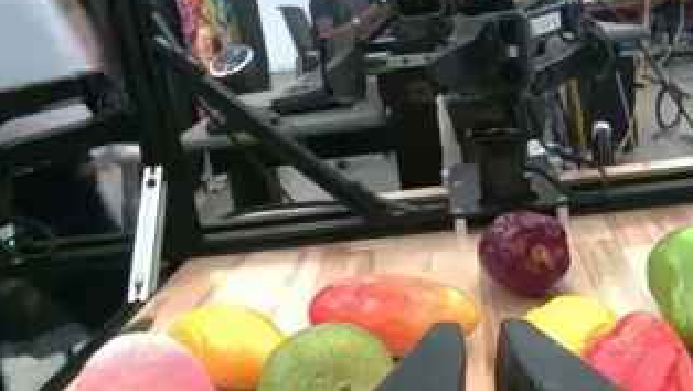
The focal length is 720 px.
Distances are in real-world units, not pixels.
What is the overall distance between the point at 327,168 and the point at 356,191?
4.1 cm

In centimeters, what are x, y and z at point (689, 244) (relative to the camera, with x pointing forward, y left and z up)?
(46.6, -23.4, -3.3)

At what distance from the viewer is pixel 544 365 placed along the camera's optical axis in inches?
3.36

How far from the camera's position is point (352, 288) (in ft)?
1.720

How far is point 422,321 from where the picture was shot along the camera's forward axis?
48.9cm

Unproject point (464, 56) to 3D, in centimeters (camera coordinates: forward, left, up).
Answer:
(56.0, -9.4, 10.9)

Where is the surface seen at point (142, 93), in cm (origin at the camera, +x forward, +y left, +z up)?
(67.1, 18.4, 9.2)

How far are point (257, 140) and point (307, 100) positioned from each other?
1.921 ft

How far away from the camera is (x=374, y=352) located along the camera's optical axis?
0.417m

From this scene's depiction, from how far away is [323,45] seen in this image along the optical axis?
608mm

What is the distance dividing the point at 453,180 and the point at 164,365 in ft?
1.298

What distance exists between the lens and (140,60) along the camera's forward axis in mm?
665

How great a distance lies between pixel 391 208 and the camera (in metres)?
0.720

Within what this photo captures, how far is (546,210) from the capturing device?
69.6 cm

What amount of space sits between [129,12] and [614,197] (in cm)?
49.1

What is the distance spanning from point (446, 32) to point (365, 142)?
1.675 feet

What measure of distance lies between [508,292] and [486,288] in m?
0.021

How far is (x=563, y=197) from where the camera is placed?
27.12 inches
